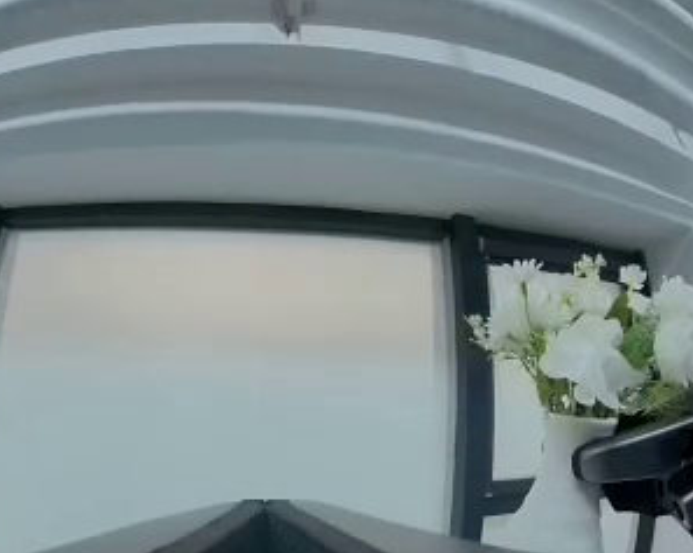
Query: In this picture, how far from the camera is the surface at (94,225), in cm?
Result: 98.1 cm.
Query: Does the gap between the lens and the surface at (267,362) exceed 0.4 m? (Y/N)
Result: Y.
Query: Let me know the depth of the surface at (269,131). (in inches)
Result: 33.3 in.
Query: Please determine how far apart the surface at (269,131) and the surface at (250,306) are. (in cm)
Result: 49.7 cm.
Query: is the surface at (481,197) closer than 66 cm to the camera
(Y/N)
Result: N.
